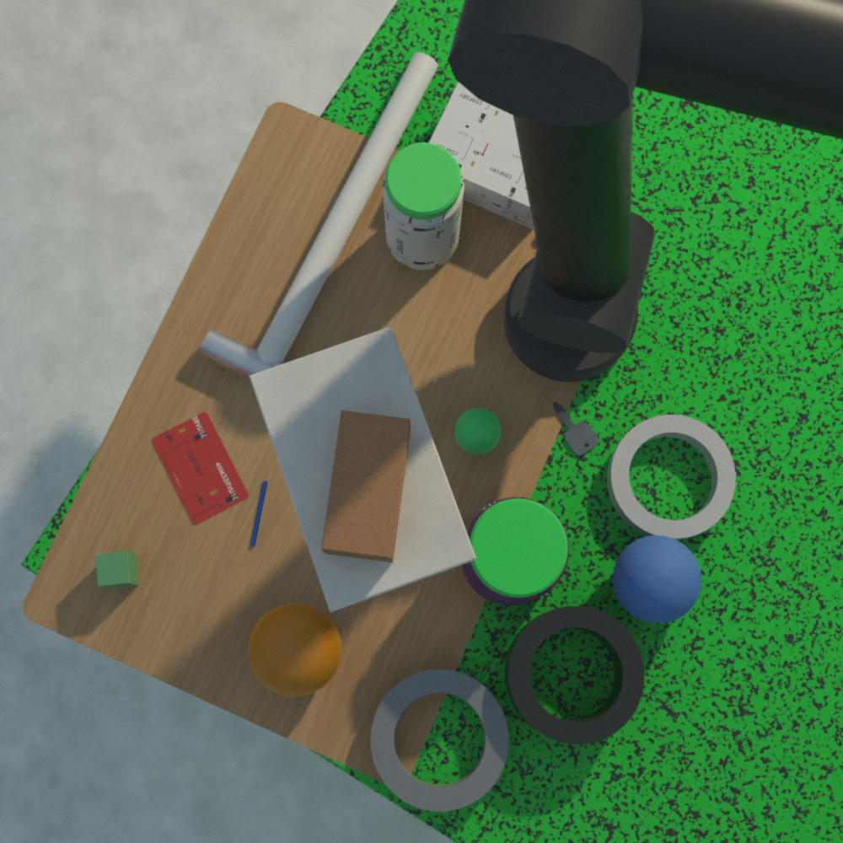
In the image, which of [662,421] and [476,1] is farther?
[662,421]

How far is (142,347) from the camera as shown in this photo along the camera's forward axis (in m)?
1.794

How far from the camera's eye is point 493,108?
113.3 centimetres

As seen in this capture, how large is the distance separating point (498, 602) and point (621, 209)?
1.247 feet

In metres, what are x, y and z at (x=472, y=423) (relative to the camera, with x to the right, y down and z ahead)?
(0.043, 0.002, 1.095)

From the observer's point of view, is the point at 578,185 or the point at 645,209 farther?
the point at 645,209

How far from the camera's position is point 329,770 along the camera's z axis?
1696 mm

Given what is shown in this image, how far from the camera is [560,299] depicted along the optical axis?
3.210 feet

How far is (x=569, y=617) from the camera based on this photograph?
3.473 ft

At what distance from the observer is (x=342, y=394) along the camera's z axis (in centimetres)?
87.1

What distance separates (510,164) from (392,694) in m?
0.464

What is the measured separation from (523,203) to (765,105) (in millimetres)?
503

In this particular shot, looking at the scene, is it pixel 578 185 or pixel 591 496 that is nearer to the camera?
pixel 578 185

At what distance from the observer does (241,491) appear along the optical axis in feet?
3.683

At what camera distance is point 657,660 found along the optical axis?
3.609 ft

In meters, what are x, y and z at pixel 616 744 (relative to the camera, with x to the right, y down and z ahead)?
(0.164, 0.272, 1.088)

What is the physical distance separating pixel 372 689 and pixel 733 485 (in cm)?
35.3
